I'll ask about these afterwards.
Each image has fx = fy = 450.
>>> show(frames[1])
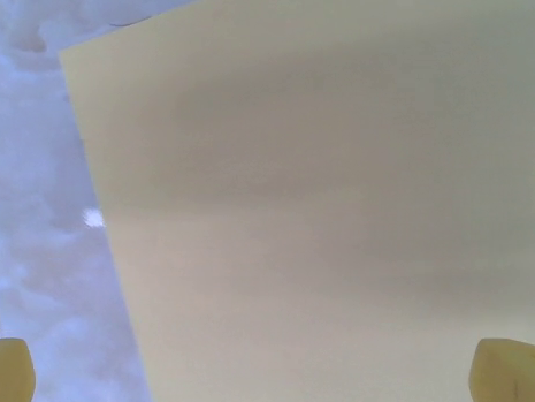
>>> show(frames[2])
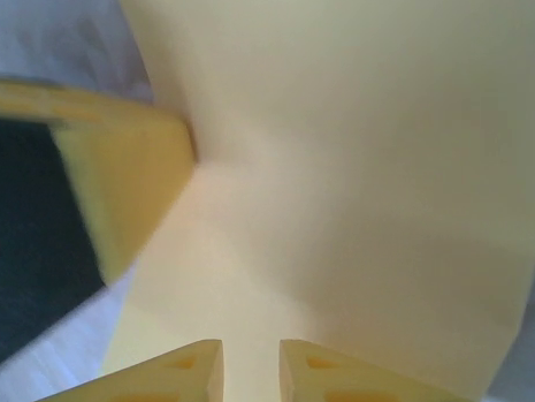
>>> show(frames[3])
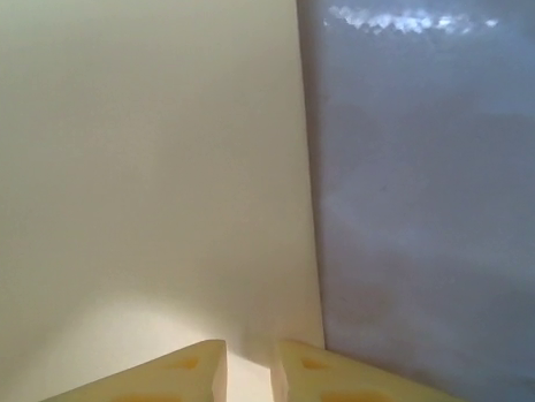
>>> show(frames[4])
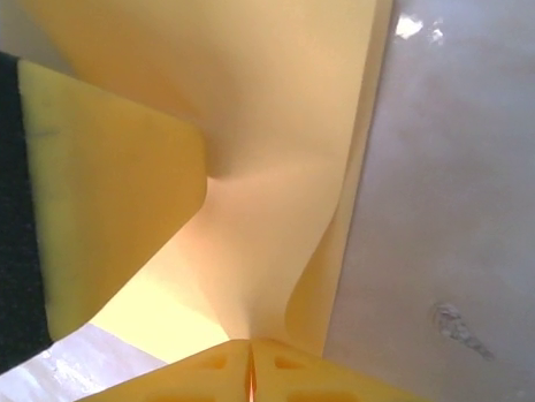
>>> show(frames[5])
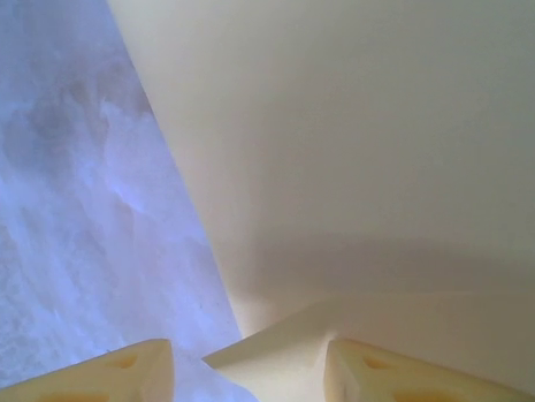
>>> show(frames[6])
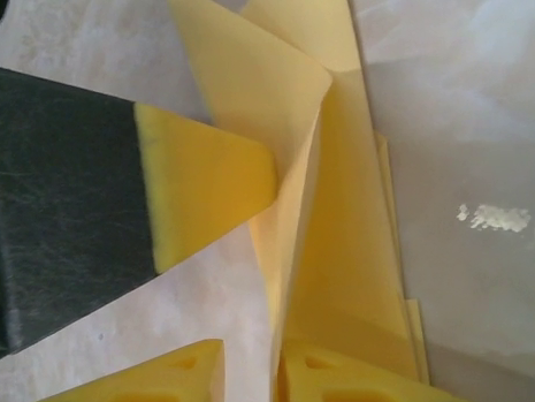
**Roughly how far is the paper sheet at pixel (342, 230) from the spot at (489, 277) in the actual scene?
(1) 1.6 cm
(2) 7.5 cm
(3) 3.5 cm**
3

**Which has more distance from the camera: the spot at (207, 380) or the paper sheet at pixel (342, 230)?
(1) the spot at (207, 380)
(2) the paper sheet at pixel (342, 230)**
2

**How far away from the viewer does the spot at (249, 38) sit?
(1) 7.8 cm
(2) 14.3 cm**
2

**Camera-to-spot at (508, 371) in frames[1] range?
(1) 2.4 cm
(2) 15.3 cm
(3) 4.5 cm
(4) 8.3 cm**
4

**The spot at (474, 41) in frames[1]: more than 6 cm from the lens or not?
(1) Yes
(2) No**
1

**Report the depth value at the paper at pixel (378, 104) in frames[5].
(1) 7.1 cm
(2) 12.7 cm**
1

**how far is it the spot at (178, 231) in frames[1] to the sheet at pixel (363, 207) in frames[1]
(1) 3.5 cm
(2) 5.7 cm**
2

